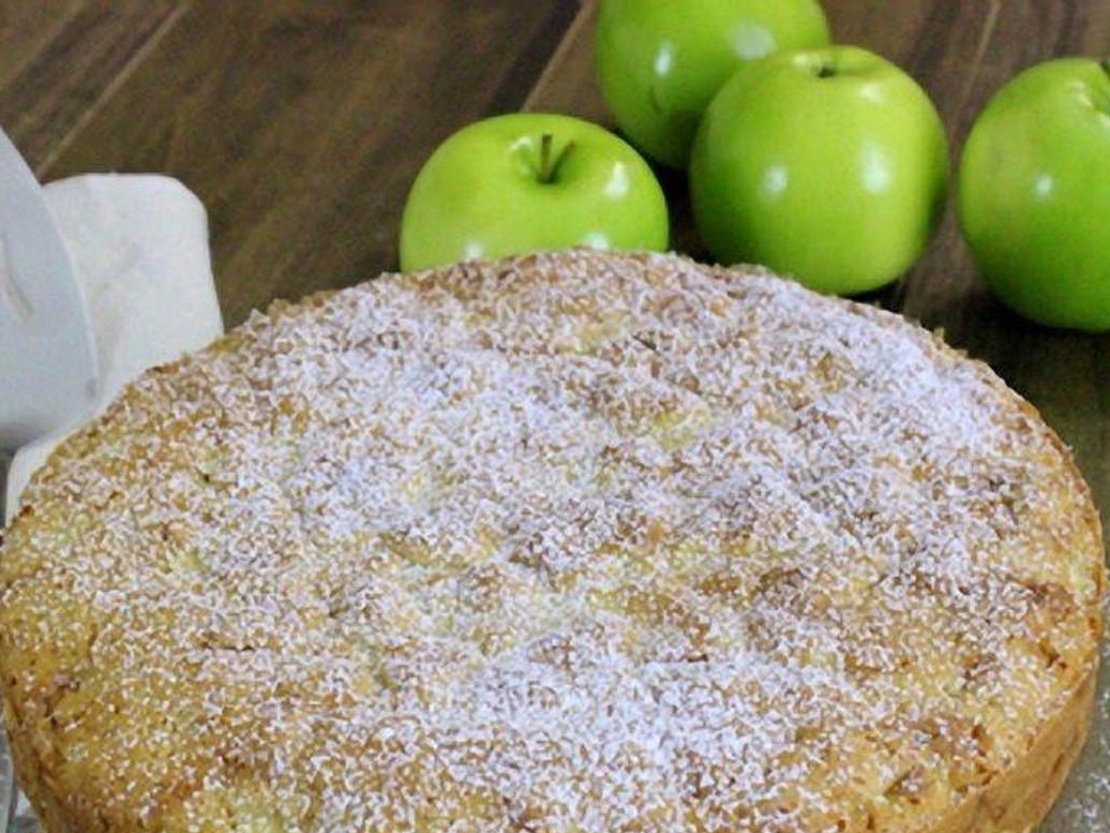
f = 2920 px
<question>Compute the depth of the round cake @ 551,651 in camera coordinates.</question>
<answer>61.9 cm</answer>
<question>Estimate the camera's range to the green apple @ 1094,189.</question>
<answer>79.8 cm</answer>
<question>Is it the case that the point at 685,418 is closer to the camera than the point at 924,271? Write 1 for yes and 0 for no.</question>
<answer>1</answer>
<question>Give me the range from the camera to the point at 989,623.</question>
<answer>62.5 cm</answer>
<question>I want to know how far the round cake @ 551,651 is from the green apple @ 1094,189.</question>
<answer>26.3 cm</answer>
<question>the depth at the point at 554,312?</question>
<answer>71.5 cm</answer>
<question>Please give distance of the point at 554,312 from the point at 989,623.</question>
<answer>15.0 cm</answer>
